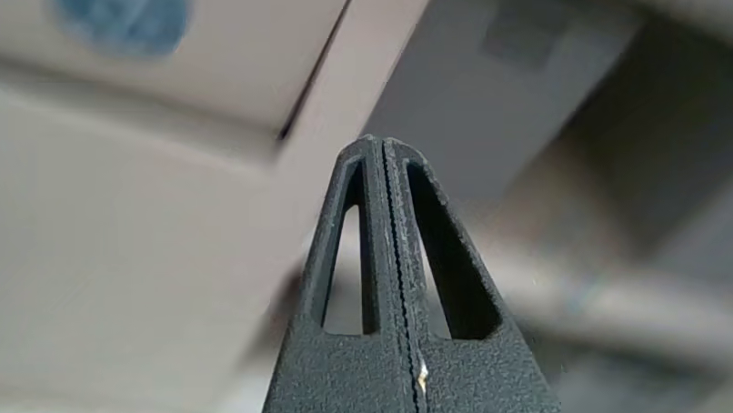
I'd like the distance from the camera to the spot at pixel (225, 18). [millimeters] 437 mm.
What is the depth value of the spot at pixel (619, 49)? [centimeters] 60.3 cm or so.
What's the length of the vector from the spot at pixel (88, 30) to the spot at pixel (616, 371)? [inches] 31.6 in or so.
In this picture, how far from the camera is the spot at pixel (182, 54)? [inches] It's roughly 18.2 in from the lens.
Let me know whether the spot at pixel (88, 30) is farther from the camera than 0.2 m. Yep
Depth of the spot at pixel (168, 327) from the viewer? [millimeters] Depth: 708 mm.
